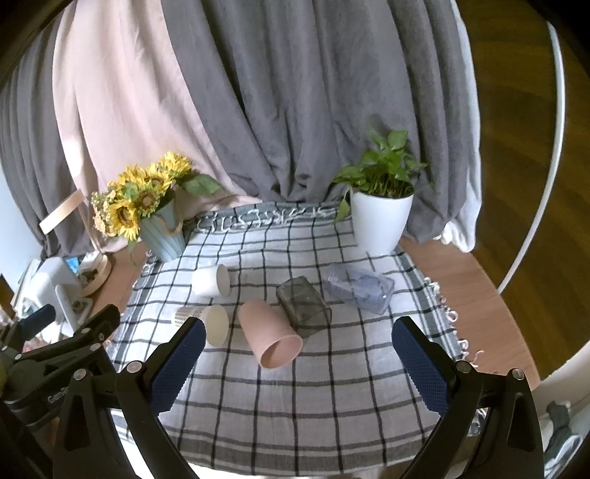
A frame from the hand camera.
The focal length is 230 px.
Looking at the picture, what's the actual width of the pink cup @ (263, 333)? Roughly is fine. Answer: Best guess: 0.07 meters.
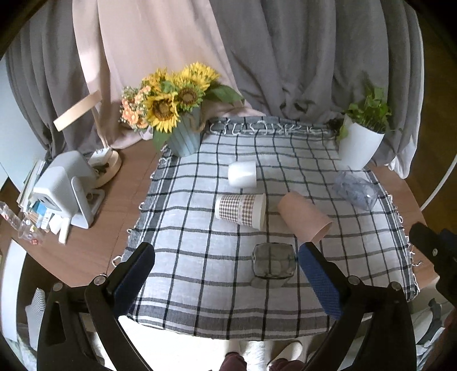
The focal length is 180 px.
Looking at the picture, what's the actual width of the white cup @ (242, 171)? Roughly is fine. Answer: Best guess: 0.06 meters.
